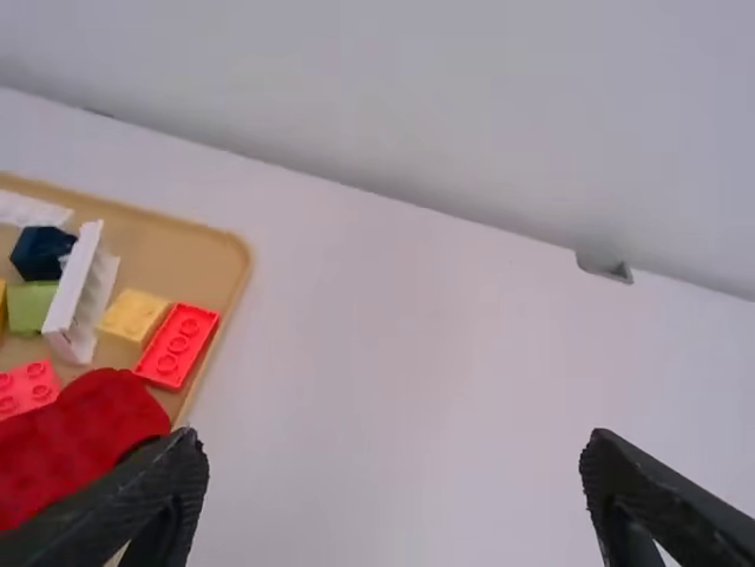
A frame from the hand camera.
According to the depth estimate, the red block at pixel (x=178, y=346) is 32 centimetres from the camera.
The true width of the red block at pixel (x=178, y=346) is 3 centimetres.
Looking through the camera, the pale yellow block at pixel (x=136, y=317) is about 31 centimetres away.
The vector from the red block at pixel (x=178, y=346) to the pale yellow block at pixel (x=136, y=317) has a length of 3 centimetres.
